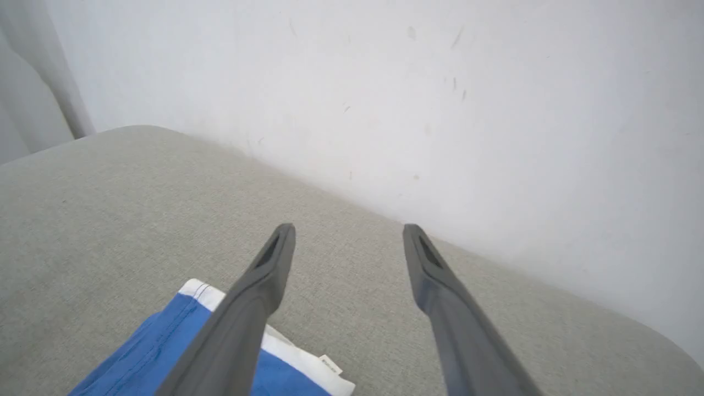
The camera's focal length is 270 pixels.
Which lies at a shorter distance from the camera: the surface at (447, 68) or the garment at (148, 352)?
The closer one is the garment at (148, 352).
So how far away from us is the surface at (152, 97) in this picture (inches)? A rough figure will do.
About 28 inches.
What's the camera depth reading for the surface at (289, 149) (inches)? A rough figure will do.
23 inches or so.
